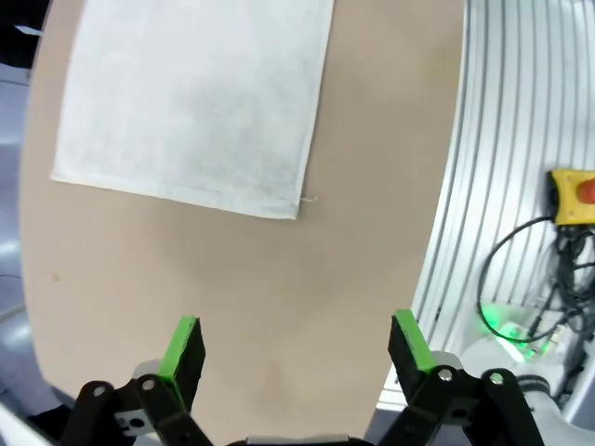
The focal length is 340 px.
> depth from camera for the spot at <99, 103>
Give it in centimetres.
About 36.3 centimetres
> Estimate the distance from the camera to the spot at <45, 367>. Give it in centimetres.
About 48.7 centimetres
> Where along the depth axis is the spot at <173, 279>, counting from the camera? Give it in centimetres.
About 39.0 centimetres
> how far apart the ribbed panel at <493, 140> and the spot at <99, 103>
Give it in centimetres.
About 54.4 centimetres
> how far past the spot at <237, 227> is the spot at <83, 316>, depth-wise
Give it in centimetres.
About 6.9 centimetres
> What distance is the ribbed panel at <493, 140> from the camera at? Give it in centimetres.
About 42.3 centimetres
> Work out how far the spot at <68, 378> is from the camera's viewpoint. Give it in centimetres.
About 47.6 centimetres
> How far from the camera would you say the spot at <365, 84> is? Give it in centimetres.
About 31.4 centimetres
